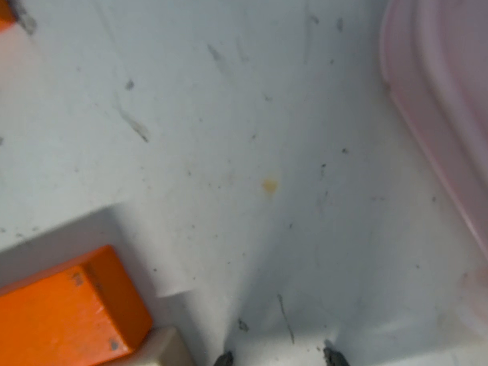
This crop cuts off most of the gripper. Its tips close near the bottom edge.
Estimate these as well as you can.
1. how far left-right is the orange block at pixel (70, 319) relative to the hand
5.7 centimetres left
